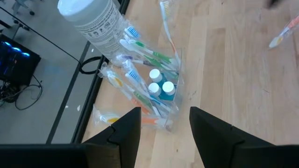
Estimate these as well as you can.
The gripper, to aim squarely at the white cylindrical container at x=96, y=26, must move in the image up.
The distance from the fingertips to the blue toothpaste tubes at x=160, y=89 is eight inches.
Relative to the end effector, the white cylindrical container at x=96, y=26 falls on the left.
The along-axis distance from the fingertips to the white cylindrical container at x=96, y=26 works out to ten inches.
